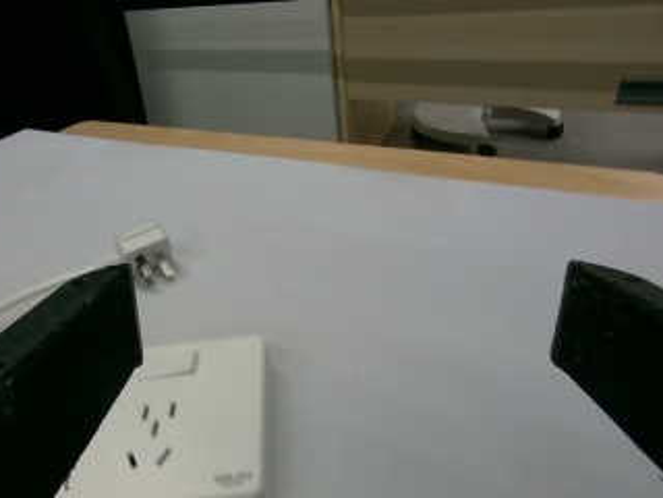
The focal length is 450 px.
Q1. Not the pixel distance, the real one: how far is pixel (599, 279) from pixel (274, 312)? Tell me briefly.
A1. The distance of pixel (599, 279) from pixel (274, 312) is about 0.221 meters.

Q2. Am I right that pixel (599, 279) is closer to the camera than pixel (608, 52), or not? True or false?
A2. true

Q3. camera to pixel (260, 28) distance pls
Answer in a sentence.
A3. As far as I can tell, pixel (260, 28) is 1.419 meters from the camera.

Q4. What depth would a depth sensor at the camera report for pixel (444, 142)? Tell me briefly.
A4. The range from the camera to pixel (444, 142) is 1.855 meters.

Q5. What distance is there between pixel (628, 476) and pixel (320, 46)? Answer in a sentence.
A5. The direct distance between pixel (628, 476) and pixel (320, 46) works out to 1.423 meters.

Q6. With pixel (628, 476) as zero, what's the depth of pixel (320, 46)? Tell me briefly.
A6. The extra depth of pixel (320, 46) over pixel (628, 476) is 1.212 meters.

